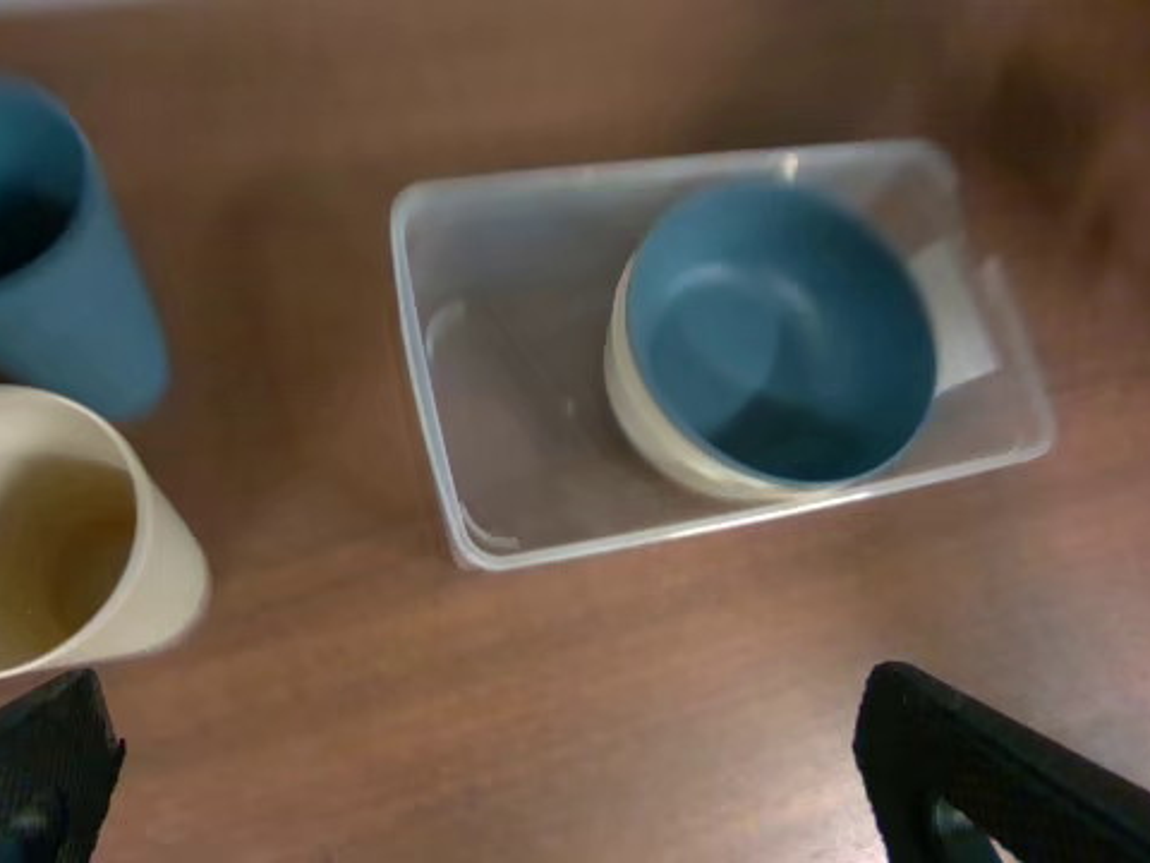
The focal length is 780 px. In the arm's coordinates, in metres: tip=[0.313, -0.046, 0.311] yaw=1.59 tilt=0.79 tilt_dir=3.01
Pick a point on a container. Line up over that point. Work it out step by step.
Container: pixel (516, 240)
Going straight down, the gripper lands at: (394, 694)
Gap right in the image ~ 0.052 m
Gap up in the image ~ 0.234 m
Image right, in the arm's axes = (cos(yaw), sin(yaw)) = (cos(1.59), sin(1.59)) = (-0.019, 1.000)
Image up, in the arm's axes = (-sin(yaw), cos(yaw)) = (-1.000, -0.019)
Move = gap right * image right + gap up * image up = 0.052 * (-0.019, 1.000) + 0.234 * (-1.000, -0.019) = (-0.235, 0.048) m
New position = tip + move = (0.313, -0.046) + (-0.235, 0.048) = (0.078, 0.002) m
Distance to move = sqrt((-0.235)**2 + 0.048**2) = 0.240 m
Lined up before moving (within 0.02 m)? 0.240 >= 0.02, so no
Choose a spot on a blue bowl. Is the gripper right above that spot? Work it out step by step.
Blue bowl: pixel (775, 320)
Going straight down, the gripper lands at: (394, 694)
Gap right in the image ~ 0.214 m
Gap up in the image ~ 0.215 m
Image right, in the arm's axes = (cos(yaw), sin(yaw)) = (cos(1.59), sin(1.59)) = (-0.019, 1.000)
Image up, in the arm's axes = (-sin(yaw), cos(yaw)) = (-1.000, -0.019)
Move = gap right * image right + gap up * image up = 0.214 * (-0.019, 1.000) + 0.215 * (-1.000, -0.019) = (-0.219, 0.210) m
New position = tip + move = (0.313, -0.046) + (-0.219, 0.210) = (0.094, 0.164) m
Distance to move = sqrt((-0.219)**2 + 0.210**2) = 0.303 m
Lined up (within 0.02 m)? 0.303 >= 0.02, so no
